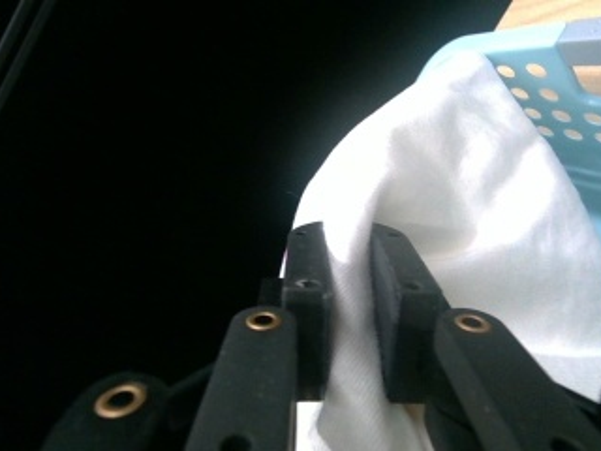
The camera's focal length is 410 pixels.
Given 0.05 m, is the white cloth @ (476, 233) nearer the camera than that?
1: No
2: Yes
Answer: 1
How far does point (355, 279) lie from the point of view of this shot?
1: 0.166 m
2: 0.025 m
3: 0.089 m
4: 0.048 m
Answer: 3
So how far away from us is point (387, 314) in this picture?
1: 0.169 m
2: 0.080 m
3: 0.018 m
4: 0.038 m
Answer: 2
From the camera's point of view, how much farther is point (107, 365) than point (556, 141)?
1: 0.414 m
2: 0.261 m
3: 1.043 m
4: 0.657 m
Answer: 4
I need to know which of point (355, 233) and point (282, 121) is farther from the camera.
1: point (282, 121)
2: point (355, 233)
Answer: 1
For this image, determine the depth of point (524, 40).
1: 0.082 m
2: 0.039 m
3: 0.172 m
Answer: 3
